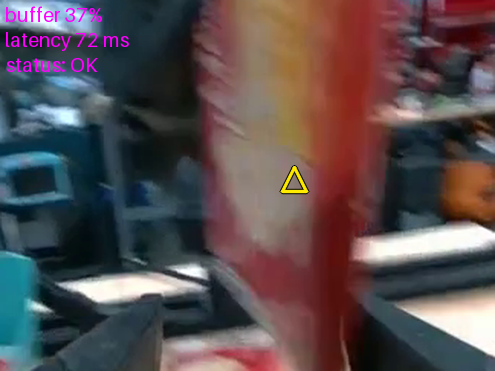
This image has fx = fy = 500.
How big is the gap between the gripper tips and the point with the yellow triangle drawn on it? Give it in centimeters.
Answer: It's 3.3 cm.
